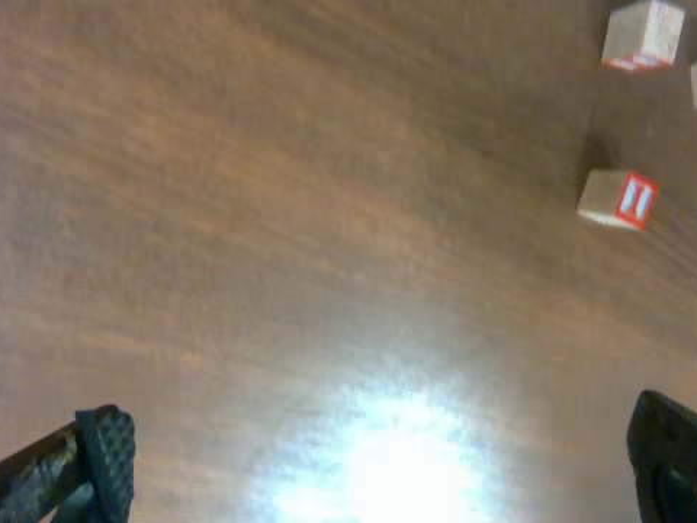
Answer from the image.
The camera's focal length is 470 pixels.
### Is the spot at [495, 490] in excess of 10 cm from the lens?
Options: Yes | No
Yes

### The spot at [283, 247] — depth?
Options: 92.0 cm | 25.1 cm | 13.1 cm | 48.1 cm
25.1 cm

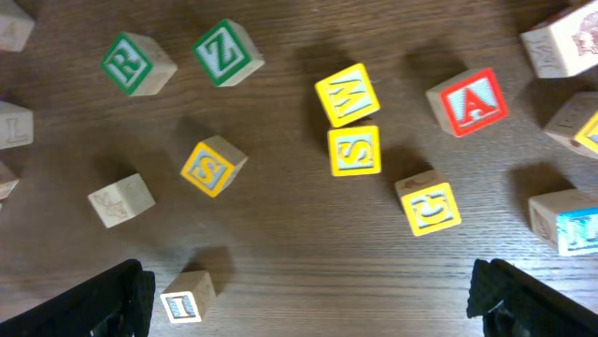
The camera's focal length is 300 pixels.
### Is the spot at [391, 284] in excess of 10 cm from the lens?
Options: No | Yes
Yes

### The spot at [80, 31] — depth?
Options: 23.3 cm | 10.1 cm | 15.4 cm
23.3 cm

